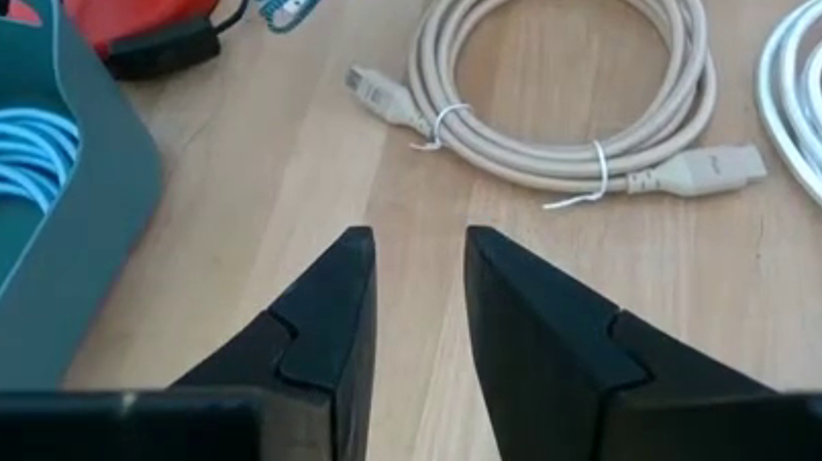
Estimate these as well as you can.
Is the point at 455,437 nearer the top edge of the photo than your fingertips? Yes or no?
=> No.
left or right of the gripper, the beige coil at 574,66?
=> For the beige coil at 574,66, it's right.
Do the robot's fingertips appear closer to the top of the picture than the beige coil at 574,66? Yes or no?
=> No.
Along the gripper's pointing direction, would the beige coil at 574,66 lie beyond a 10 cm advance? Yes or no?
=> Yes.
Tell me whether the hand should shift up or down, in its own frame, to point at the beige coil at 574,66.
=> You'd move down.
